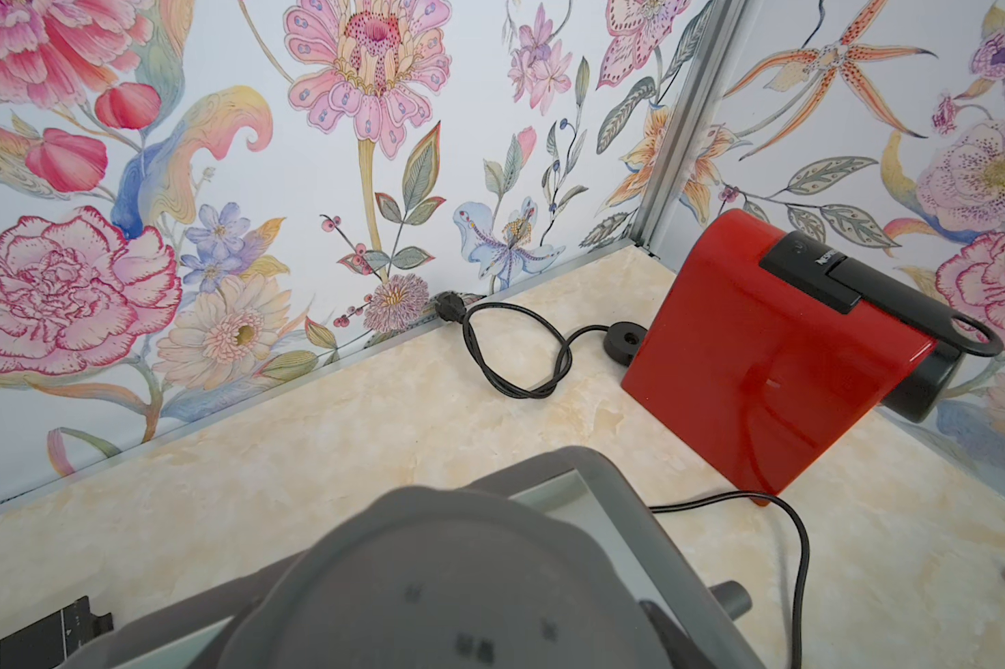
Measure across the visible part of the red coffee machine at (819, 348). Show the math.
Real size ≈ 21.2 cm
Endpoints: (745, 488), (865, 264)
Apparent size = √((865 − 745)² + (488 − 264)²) = 254 px
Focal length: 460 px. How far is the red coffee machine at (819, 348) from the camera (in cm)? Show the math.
Depth = focal length × real size / apparent size = 460 × 21.2 / 254 = 38.4 cm
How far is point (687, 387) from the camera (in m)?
0.471
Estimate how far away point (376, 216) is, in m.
0.474
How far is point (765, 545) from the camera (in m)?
0.423
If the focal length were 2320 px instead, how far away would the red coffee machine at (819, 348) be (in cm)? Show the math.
Depth = focal length × real size / apparent size = 2320 × 21.2 / 254 = 193.6 cm
